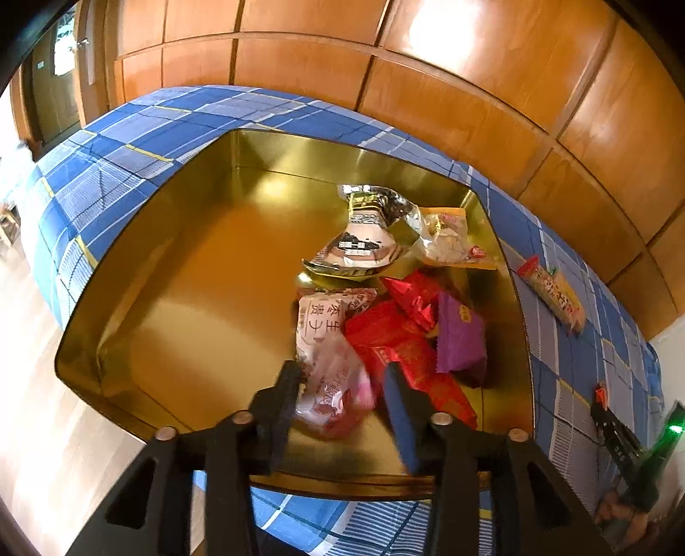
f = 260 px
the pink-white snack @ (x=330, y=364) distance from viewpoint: 12.5 cm
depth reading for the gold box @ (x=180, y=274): 17.4 cm
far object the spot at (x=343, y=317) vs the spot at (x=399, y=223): the spot at (x=399, y=223)
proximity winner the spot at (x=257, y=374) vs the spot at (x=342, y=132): the spot at (x=257, y=374)
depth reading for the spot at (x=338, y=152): 24.0 cm
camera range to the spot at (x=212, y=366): 14.7 cm
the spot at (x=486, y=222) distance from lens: 21.4 cm
